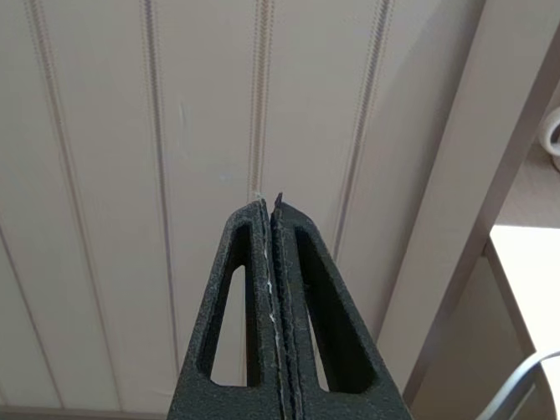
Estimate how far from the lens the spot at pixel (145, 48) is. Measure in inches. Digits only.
22.1
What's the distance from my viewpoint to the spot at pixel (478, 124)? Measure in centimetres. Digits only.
50.7
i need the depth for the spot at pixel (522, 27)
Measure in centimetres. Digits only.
43.7
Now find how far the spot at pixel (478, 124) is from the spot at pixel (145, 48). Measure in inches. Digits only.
13.2
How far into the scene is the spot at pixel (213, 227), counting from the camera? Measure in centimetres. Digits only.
71.1
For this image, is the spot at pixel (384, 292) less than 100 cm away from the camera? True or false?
True
